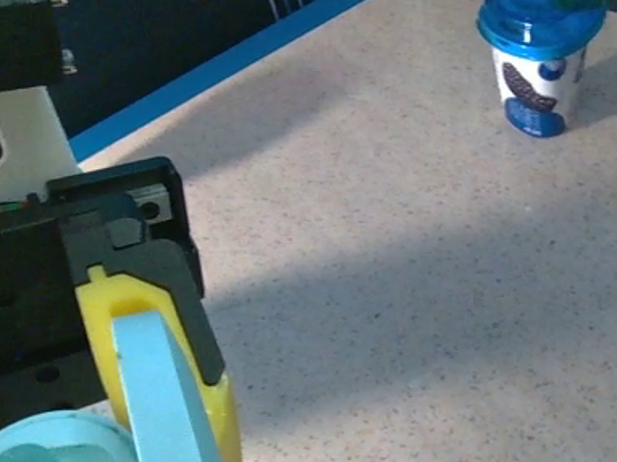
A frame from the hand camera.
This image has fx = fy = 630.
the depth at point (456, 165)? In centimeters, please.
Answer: Roughly 55.0 centimeters from the viewpoint.
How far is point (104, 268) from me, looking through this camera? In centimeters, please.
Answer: Looks like 14.8 centimeters.
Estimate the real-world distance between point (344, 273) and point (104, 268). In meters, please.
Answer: About 0.360 meters apart.
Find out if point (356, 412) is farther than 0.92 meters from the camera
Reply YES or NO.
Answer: NO
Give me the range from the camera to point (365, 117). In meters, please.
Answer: 0.630 meters, roughly.
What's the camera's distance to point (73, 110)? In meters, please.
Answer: 0.758 meters, roughly.
